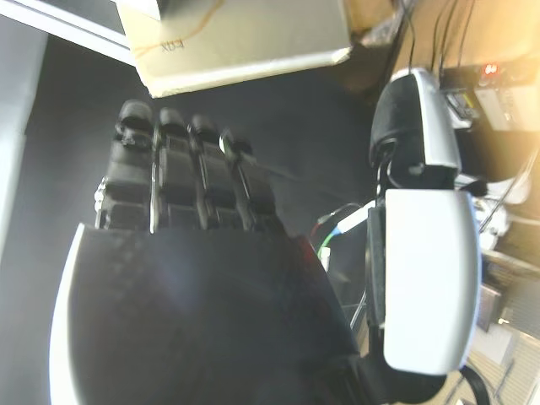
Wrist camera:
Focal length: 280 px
Along the viewing direction, how far away is the point at (380, 42) in mm?
Approximately 809 mm
distance from camera to the point at (283, 102) in mm?
Approximately 740 mm
depth of the point at (189, 110)
Answer in mm.
Approximately 618 mm
depth of the point at (522, 22)
Answer in mm.
Approximately 475 mm
Say the depth of the point at (45, 245). Answer in mm.
Approximately 529 mm
Find the depth of the point at (330, 206). Answer in mm.
Approximately 838 mm
Tell me the distance between the camera and the point at (108, 67). Answer in mm.
Approximately 547 mm
